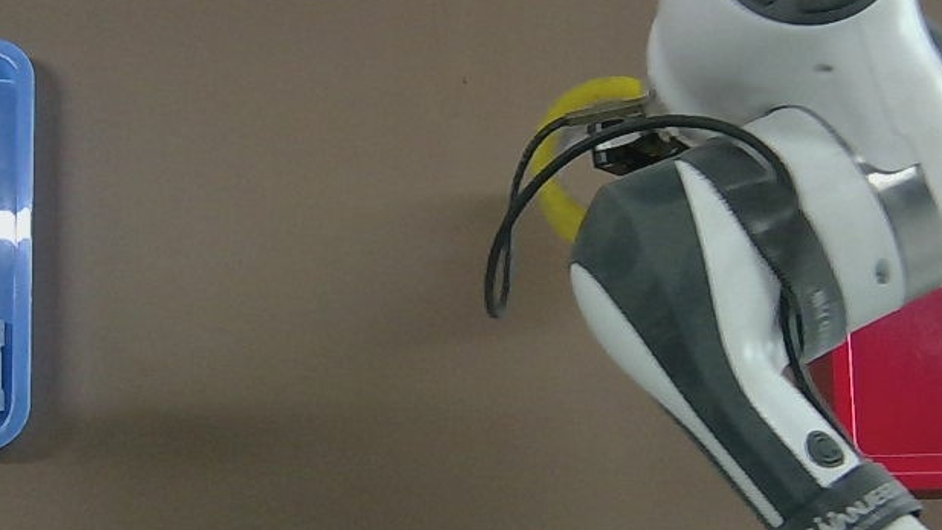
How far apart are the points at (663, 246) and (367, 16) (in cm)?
56.1
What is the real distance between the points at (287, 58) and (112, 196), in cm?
18.7
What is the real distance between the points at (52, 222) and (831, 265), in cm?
66.5
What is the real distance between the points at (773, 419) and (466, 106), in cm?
54.8
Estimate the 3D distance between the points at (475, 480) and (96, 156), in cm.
41.5
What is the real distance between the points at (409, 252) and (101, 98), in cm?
29.1
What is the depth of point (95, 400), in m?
0.849
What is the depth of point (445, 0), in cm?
88.5
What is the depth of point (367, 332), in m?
0.853
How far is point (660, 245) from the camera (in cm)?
39.5
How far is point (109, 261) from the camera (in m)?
0.866
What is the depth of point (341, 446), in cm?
84.4
